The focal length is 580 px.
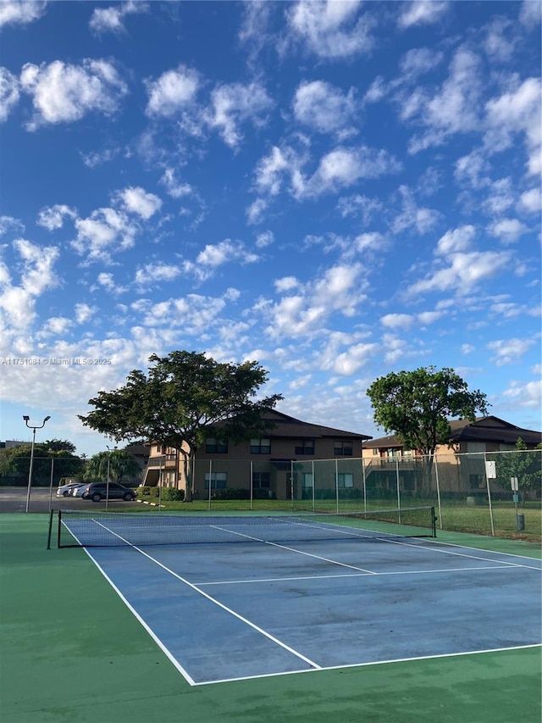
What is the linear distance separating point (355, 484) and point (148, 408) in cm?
1598

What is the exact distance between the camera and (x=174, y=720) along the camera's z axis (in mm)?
4867

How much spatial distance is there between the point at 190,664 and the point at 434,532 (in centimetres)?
1479

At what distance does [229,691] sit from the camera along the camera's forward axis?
5.53m

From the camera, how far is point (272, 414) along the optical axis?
52.8 meters

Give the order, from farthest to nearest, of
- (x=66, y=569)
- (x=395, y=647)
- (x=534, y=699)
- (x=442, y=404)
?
(x=442, y=404) → (x=66, y=569) → (x=395, y=647) → (x=534, y=699)

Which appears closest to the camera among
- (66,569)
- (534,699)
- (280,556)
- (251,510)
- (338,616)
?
(534,699)

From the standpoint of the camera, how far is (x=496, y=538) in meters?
19.0

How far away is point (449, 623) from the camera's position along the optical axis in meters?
8.27

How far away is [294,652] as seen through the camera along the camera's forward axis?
6773 millimetres

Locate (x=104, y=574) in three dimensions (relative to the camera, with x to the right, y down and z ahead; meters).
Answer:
(-3.37, 4.30, 11.71)

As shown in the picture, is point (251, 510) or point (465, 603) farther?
point (251, 510)

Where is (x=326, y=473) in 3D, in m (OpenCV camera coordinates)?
(3.70, 7.46, 38.62)

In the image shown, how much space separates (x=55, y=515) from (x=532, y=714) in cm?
2515

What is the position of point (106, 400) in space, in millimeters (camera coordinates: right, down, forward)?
(-12337, 2918, 43375)

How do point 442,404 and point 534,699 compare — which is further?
point 442,404

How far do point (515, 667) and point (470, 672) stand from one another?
2.00 ft

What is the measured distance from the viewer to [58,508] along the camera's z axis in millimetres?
32844

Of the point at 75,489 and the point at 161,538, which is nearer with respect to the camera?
the point at 161,538

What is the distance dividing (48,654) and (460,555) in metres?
11.7

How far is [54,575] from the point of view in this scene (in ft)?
37.9

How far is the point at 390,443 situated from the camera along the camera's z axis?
58.5m

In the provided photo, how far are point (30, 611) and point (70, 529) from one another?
41.7 ft
